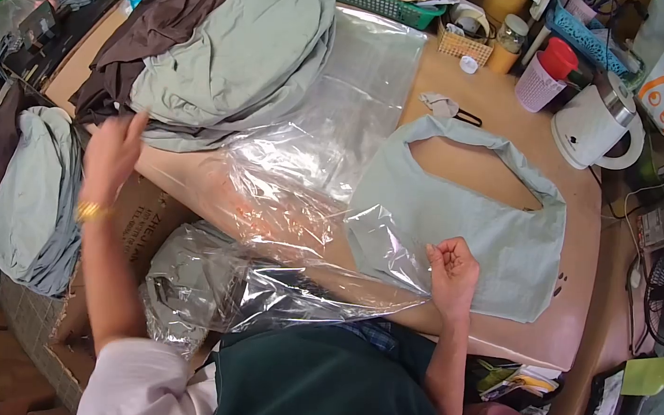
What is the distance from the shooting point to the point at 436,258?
1.230ft

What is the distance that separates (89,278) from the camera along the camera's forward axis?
243 millimetres

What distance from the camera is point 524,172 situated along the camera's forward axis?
424 millimetres

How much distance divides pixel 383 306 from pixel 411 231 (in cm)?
11.5

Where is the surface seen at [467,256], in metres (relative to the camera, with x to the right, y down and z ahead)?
(0.183, 0.068, 0.354)

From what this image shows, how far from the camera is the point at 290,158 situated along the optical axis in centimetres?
44.4

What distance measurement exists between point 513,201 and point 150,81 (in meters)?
0.74

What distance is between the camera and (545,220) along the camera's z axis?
15.86 inches

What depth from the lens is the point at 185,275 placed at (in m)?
0.82

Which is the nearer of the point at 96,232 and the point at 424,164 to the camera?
the point at 96,232

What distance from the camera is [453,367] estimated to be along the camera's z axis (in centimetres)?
34.0

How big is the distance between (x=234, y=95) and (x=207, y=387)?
0.38m

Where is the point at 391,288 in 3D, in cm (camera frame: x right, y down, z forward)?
(8.6, 11.4, 39.1)

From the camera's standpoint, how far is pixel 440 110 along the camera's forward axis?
480mm

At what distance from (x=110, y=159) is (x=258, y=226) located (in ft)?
0.76

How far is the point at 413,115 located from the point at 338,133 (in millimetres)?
144

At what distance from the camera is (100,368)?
180 mm

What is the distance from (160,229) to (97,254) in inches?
26.70

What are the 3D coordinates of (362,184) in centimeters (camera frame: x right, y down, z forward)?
(4.4, -3.3, 41.2)
